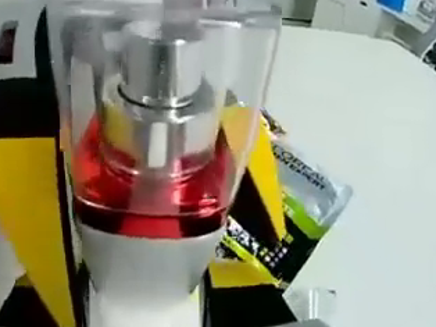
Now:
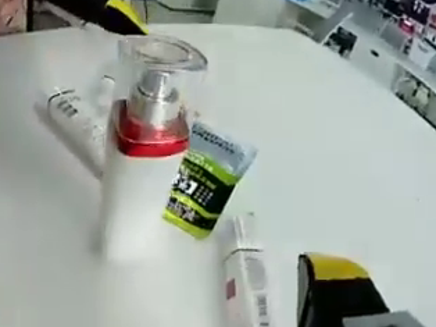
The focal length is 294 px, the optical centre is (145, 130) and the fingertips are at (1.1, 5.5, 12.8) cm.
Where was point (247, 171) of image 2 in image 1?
[338, 220]
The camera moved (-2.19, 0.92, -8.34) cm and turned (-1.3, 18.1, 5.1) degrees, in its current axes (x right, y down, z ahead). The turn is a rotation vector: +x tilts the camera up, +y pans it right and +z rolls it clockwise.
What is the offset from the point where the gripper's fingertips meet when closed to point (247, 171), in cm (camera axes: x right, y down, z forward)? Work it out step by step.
Same point in image 1: (338, 220)
Lens distortion: too large to triangulate
Depth ≈ 32.2 cm
Right of the camera ≈ 11.8 cm
Down from the camera ≈ 4.8 cm
Offset = (right, down, depth) - fingertips = (11.8, 4.8, 32.2) - (1.1, 5.5, 12.8) = (10.7, -0.7, 19.4) cm
Between the fingers? no
